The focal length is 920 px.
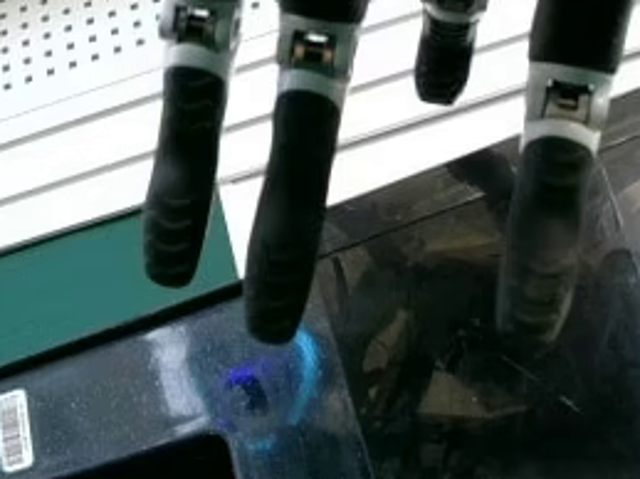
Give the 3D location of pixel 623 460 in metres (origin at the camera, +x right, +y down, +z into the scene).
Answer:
(0.055, 0.042, 0.162)

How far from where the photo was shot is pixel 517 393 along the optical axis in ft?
0.571

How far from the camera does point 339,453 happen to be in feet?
0.675

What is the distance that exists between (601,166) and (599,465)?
0.207ft

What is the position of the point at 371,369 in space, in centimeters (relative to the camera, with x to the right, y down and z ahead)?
(1.0, 2.6, 18.6)

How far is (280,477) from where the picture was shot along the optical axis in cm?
20.8

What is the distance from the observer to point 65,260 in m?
0.583

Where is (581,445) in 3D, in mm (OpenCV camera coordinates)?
(48, 39, 166)

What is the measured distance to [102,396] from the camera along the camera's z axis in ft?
0.755

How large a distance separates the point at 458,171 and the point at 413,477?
0.220 ft

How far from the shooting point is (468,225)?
0.193 m

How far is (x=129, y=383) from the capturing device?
0.751 feet

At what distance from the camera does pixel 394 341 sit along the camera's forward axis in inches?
7.36

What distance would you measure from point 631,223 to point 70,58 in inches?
22.24

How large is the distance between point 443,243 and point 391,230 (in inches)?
0.48

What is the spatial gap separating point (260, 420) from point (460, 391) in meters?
0.057

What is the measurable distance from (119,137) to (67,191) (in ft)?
0.168

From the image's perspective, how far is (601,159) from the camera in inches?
7.44
